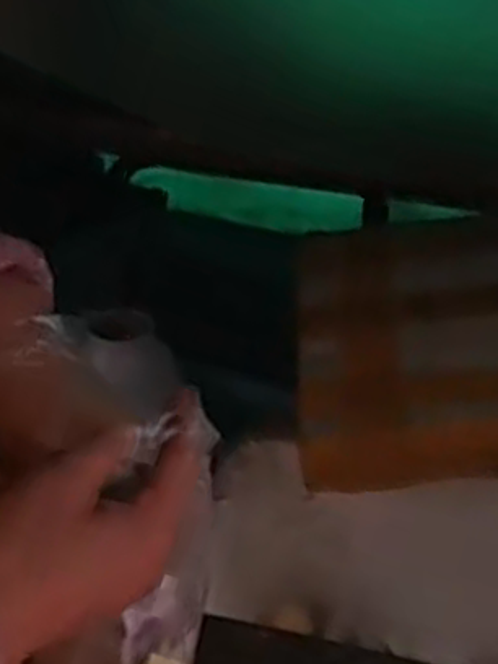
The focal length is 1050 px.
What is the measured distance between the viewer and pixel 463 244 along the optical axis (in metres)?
1.230

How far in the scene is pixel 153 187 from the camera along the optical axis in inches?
62.94

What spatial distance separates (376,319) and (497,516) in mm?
241

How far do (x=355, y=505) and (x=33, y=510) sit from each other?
0.574 metres

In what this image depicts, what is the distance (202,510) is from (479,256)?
0.746m

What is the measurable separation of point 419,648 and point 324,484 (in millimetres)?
259

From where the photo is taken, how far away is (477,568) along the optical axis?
3.472 ft

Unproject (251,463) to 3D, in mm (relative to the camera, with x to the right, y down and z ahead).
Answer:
(3, 135, 1071)

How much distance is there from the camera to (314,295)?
114.1 centimetres

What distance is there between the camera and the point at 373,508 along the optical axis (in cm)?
96.5

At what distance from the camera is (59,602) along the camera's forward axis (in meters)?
0.413

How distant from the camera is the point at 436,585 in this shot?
3.534 feet

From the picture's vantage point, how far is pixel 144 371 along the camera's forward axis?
3.462 ft

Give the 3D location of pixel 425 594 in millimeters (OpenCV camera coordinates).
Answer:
(186, 278, 1084)

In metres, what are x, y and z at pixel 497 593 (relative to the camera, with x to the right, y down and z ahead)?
(0.257, 0.271, 1.055)

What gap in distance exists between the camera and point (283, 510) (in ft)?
3.204

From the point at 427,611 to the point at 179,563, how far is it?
616 millimetres
